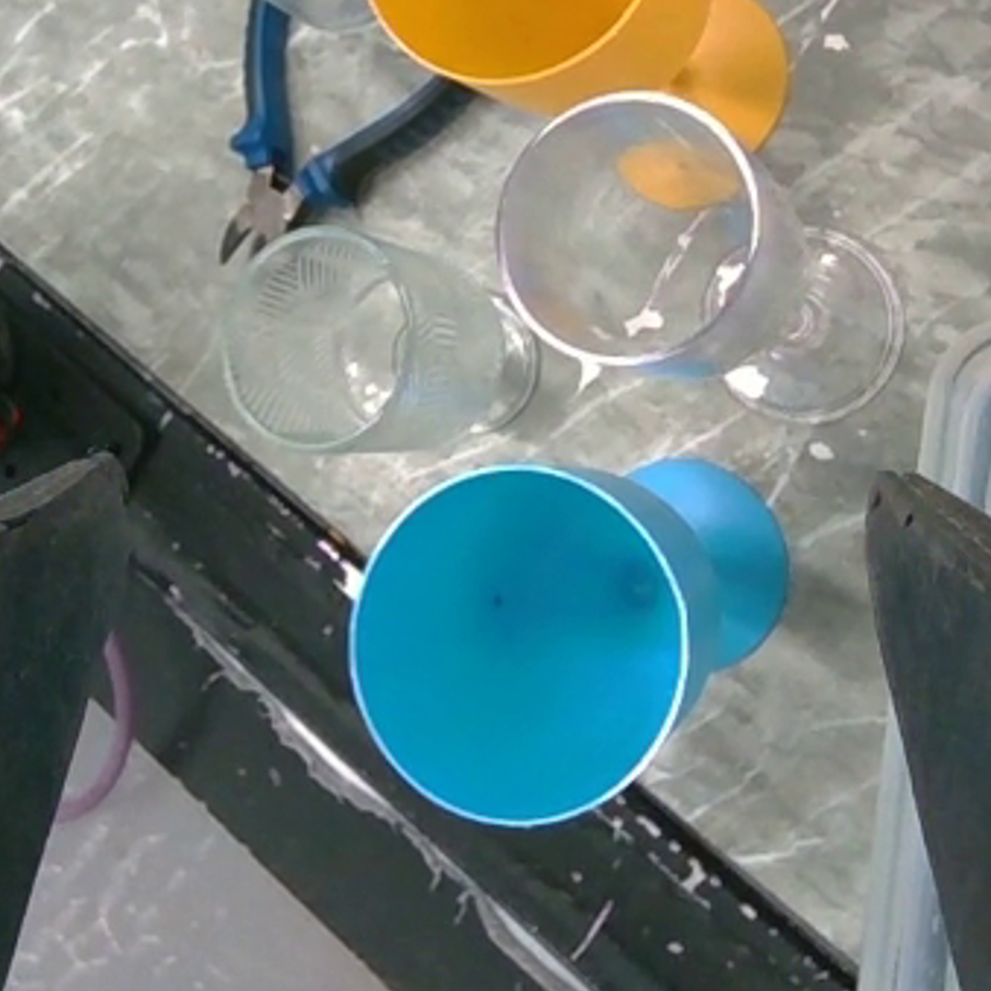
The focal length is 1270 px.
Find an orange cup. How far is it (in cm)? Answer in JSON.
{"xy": [553, 1], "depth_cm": 38.9}
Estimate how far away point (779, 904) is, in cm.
42.9
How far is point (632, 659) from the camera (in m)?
0.38
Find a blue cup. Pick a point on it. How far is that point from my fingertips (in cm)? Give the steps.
Where the fingertips would meet: pixel (488, 492), depth: about 14.9 cm
Blue cup: pixel (571, 589), depth: about 39.1 cm
Forward = object depth - fingertip depth = 39.1 - 14.9 = 24.2 cm
Right of the fingertips: about 1.6 cm
Down from the fingertips: about 6.0 cm
Straight-line distance = sqrt(forward^2 + right^2 + down^2) = sqrt(24.2^2 + 1.6^2 + 6.0^2) = 25.0 cm
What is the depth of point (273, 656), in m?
0.50
